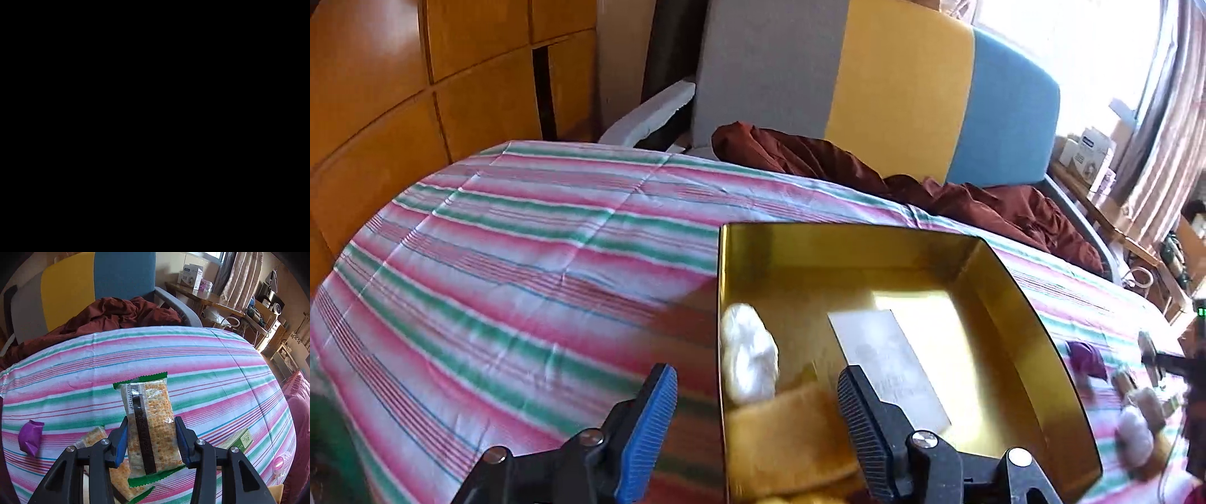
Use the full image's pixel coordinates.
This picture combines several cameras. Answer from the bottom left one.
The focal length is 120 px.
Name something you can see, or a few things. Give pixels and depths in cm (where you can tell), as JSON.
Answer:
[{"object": "cracker packet", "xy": [151, 422], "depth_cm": 10.4}, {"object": "purple wrapper", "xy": [31, 436]}]

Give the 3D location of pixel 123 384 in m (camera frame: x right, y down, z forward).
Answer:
(-0.029, -0.002, 0.118)

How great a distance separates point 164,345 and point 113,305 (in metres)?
0.281

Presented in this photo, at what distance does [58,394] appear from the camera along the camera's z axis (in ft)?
0.514

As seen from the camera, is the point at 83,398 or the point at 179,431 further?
the point at 83,398

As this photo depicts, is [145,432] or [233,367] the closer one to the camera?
[145,432]

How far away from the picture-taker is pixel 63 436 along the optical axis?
0.412 ft

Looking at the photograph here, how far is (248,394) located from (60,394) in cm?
37.1

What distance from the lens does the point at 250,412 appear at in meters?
0.178

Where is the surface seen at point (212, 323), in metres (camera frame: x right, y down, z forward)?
(0.411, -0.434, 0.647)

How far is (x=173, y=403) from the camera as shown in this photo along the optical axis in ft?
0.572

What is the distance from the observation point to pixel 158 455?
0.092 m

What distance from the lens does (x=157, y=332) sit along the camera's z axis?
0.263 m

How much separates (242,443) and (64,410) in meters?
0.266

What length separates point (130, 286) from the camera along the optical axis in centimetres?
50.6

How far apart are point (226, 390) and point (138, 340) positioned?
20.6cm

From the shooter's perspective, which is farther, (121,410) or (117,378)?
(117,378)

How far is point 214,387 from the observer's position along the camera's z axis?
197 mm
